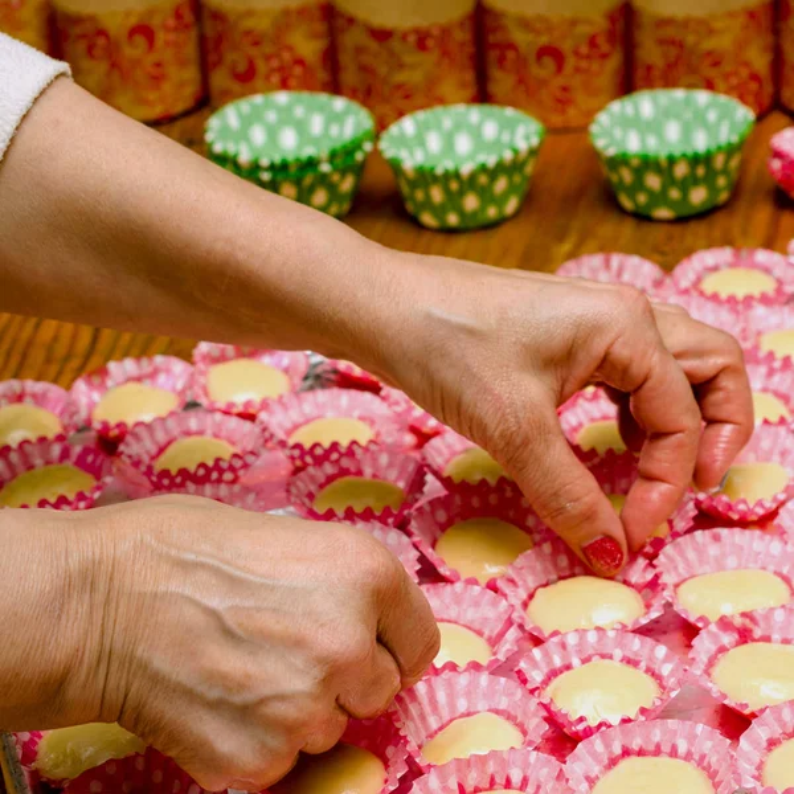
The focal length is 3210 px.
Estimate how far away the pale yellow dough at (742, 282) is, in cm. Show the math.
Endpoints: (700, 282), (777, 285)
Actual size ≈ 3.4 cm
Size in the image = √((777 - 700)² + (285 - 282)²) = 77 px
Depth = focal length · actual size / size in the image = 3210 · 3.4 / 77 = 141.7 cm
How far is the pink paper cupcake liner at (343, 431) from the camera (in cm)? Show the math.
Endpoints: (265, 435), (394, 412)
Actual size ≈ 5.5 cm
Size in the image = √((394 - 265)² + (435 - 412)²) = 131 px
Depth = focal length · actual size / size in the image = 3210 · 5.5 / 131 = 134.8 cm
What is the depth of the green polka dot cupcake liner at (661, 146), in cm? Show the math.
Endpoints: (589, 127), (753, 127)
Actual size ≈ 7.5 cm
Size in the image = 753 - 589 = 164 px
Depth = focal length · actual size / size in the image = 3210 · 7.5 / 164 = 146.8 cm
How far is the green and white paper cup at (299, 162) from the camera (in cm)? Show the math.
Endpoints: (210, 115), (361, 176)
Actual size ≈ 7.6 cm
Size in the image = √((361 - 210)² + (176 - 115)²) = 163 px
Depth = focal length · actual size / size in the image = 3210 · 7.6 / 163 = 149.7 cm
